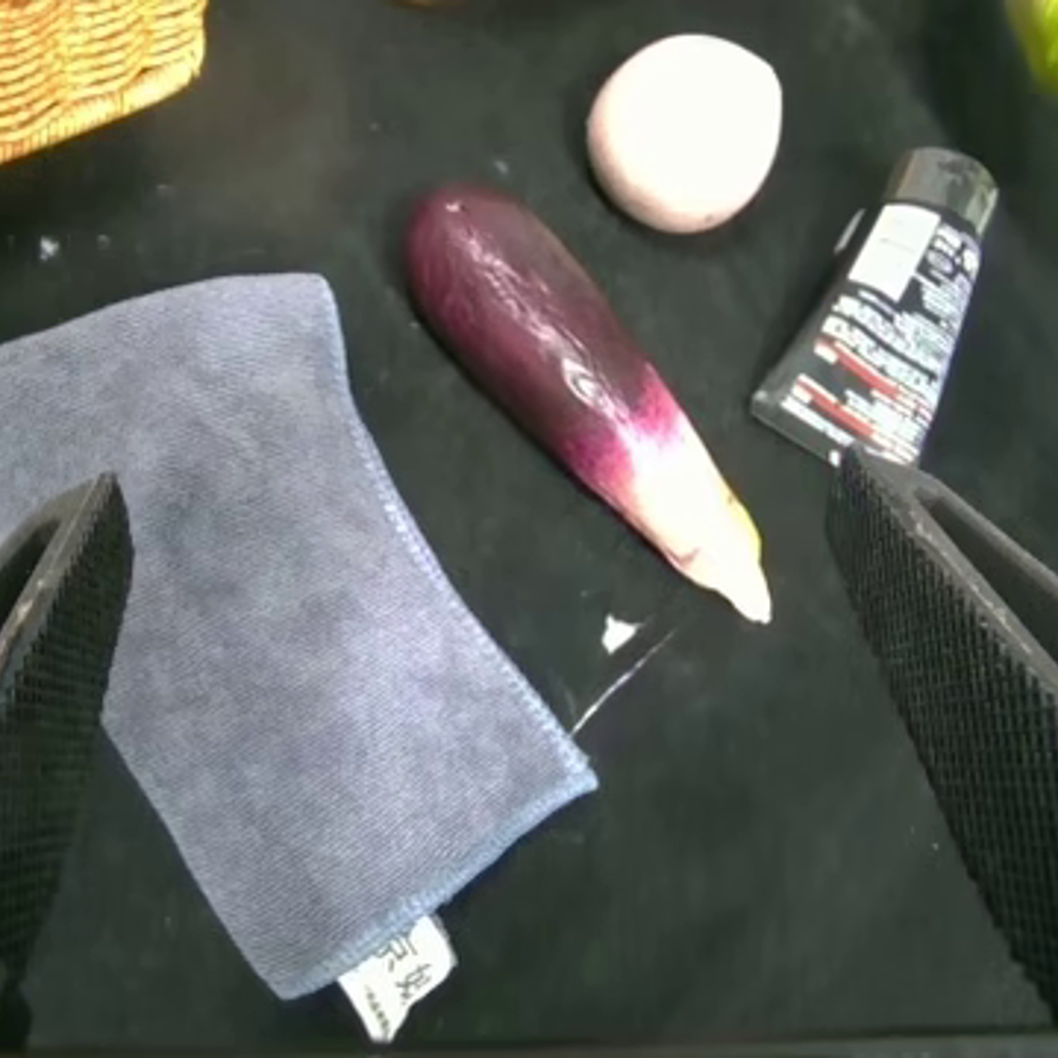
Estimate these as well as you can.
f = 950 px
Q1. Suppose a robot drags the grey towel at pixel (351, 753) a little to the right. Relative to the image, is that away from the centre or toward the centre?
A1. toward the centre

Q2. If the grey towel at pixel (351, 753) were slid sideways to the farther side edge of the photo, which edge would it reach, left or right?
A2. right

